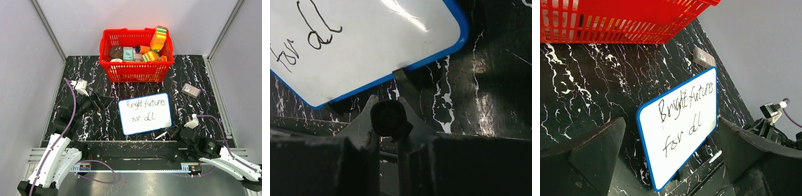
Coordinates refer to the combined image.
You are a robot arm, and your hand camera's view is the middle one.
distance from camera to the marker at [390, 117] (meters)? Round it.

0.09 m from the camera.

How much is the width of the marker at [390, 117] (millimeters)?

16 mm wide.

